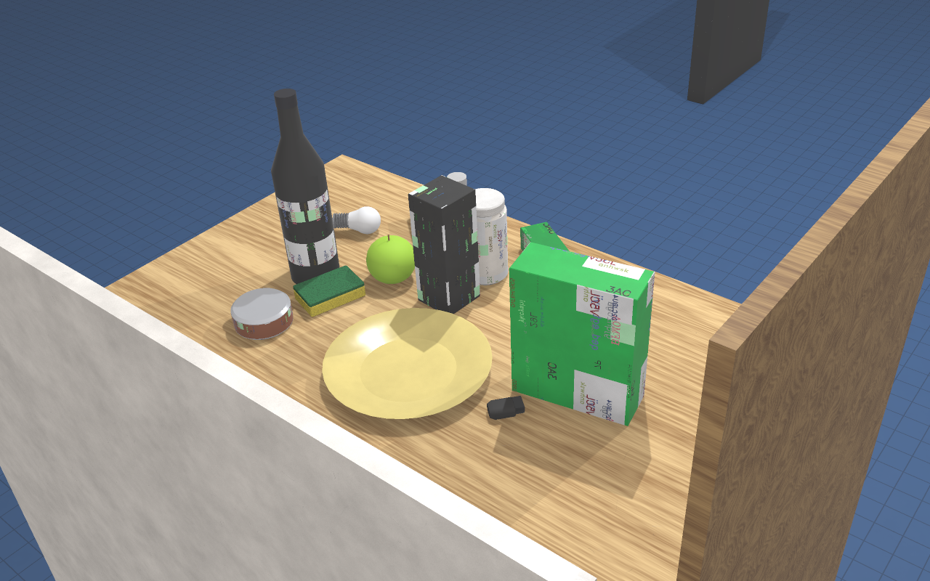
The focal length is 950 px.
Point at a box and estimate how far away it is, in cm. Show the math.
Pixel: (580, 331)
Edges: (510, 317), (647, 350)
Size in pixels = √((647 - 510)² + (350 - 317)²) = 141 px
Real size ≈ 16.9 cm
Depth = focal length × real size / size in pixels = 950 × 16.9 / 141 = 113.9 cm
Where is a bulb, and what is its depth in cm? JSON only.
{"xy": [358, 220], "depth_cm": 152.6}
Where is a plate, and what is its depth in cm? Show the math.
Pixel: (407, 363)
Edges: (323, 377), (490, 349)
Size in pixels = √((490 - 323)² + (377 - 349)²) = 169 px
Real size ≈ 22.4 cm
Depth = focal length × real size / size in pixels = 950 × 22.4 / 169 = 125.9 cm
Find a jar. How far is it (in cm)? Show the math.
Pixel: (491, 236)
Edges: (490, 189), (494, 283)
Size in pixels = √((494 - 490)² + (283 - 189)²) = 94 px
Real size ≈ 14.2 cm
Depth = focal length × real size / size in pixels = 950 × 14.2 / 94 = 143.5 cm
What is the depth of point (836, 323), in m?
0.863
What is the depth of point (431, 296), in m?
1.369
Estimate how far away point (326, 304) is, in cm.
138.0
